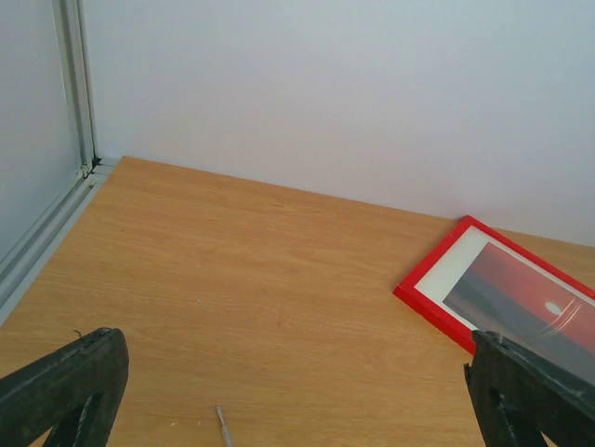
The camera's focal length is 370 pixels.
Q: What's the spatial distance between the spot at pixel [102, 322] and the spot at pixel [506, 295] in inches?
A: about 24.6 inches
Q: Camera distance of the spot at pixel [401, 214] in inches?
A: about 29.8 inches
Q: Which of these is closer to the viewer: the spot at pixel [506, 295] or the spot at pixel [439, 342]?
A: the spot at pixel [439, 342]
